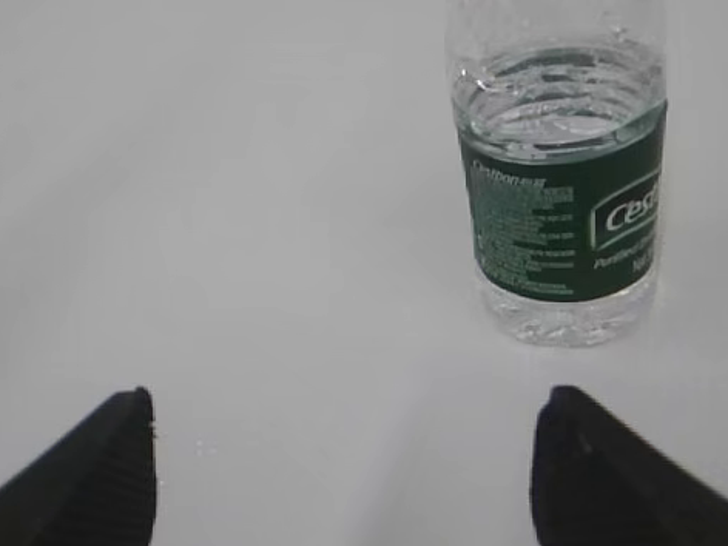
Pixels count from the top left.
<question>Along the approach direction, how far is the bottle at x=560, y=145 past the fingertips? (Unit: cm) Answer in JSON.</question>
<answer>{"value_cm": 9.6}</answer>
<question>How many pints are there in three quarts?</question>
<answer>Six pints</answer>
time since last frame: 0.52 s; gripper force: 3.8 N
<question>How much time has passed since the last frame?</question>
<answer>0.52 s</answer>
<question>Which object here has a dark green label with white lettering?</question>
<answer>A water bottle</answer>
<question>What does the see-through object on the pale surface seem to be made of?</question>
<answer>It seems to be made of clear plastic.</answer>
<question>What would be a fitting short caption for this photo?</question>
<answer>Gripper approaching a water bottle</answer>
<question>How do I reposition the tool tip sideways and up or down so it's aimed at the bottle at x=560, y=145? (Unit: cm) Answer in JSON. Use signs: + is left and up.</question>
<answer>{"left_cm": -6.2, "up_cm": 1.6}</answer>
